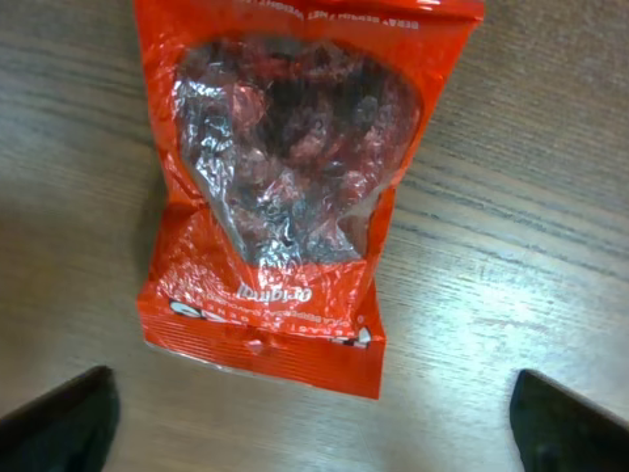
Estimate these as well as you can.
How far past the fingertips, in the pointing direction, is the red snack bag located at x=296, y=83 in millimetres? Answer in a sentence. The gripper's remaining advance to be level with the red snack bag is 68 mm.
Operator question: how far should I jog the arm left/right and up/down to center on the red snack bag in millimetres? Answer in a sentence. To aim the arm at the red snack bag, jog it 5 mm left and 59 mm up.
